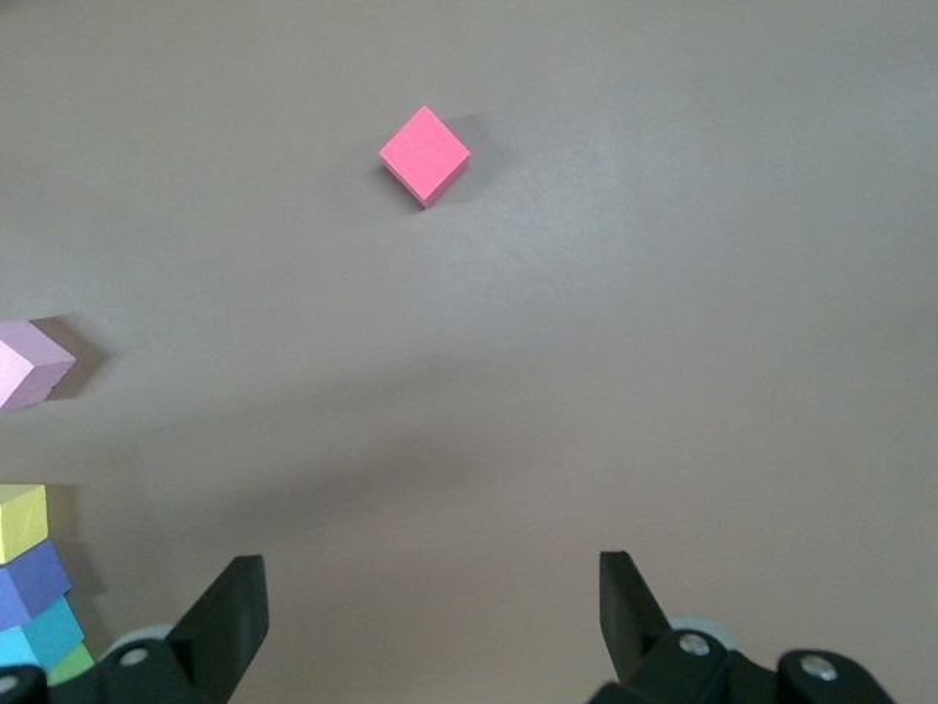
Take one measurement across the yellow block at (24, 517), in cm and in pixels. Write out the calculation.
Physical span ≈ 6.6 cm
Endpoints: (24, 484), (24, 550)
Apparent span = 550 - 484 = 66 px
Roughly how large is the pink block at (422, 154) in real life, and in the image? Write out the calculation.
Physical span ≈ 6.4 cm
Endpoints: (400, 131), (451, 183)
Apparent span = sqrt((451 - 400)^2 + (183 - 131)^2) = 73 px
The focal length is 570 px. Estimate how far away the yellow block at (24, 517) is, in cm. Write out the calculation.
Depth = focal length * physical span / apparent span = 570 * 6.6 / 66 = 57.0 cm
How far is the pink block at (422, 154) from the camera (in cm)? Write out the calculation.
Depth = focal length * physical span / apparent span = 570 * 6.4 / 73 = 50.0 cm
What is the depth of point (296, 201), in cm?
57.0
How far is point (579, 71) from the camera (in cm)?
56.0
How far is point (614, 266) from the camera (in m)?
0.58
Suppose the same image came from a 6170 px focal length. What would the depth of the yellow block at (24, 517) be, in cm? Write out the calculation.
Depth = focal length * physical span / apparent span = 6170 * 6.6 / 66 = 617.0 cm
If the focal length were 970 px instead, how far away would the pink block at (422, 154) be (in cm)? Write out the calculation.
Depth = focal length * physical span / apparent span = 970 * 6.4 / 73 = 85.0 cm
